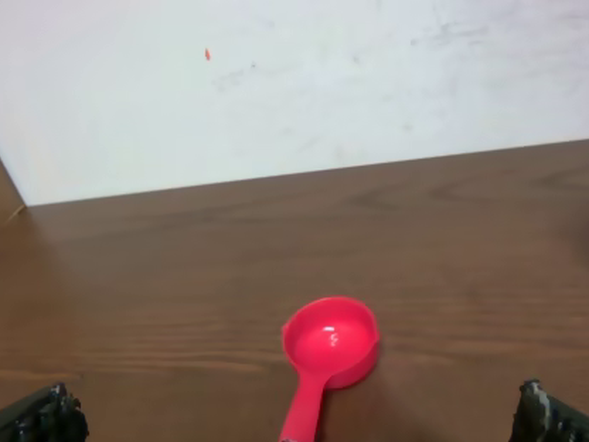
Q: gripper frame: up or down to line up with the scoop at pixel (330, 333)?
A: Down
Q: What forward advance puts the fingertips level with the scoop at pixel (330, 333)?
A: 20.3 centimeters
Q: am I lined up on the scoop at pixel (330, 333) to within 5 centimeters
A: No
